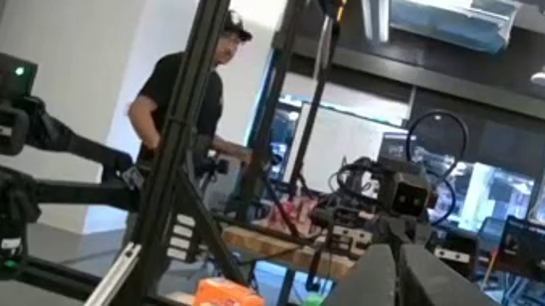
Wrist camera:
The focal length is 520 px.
the spot at pixel (x=24, y=13) distance from viewpoint	13 ft
distance from the spot at pixel (x=371, y=47) to the spot at pixel (x=60, y=202)	14 ft
the spot at pixel (x=399, y=50) range from camera	15 ft
greater camera distance (the spot at pixel (x=470, y=198), the spot at pixel (x=60, y=202))	The spot at pixel (x=470, y=198)
the spot at pixel (x=20, y=62) depth (from camera)	3 ft
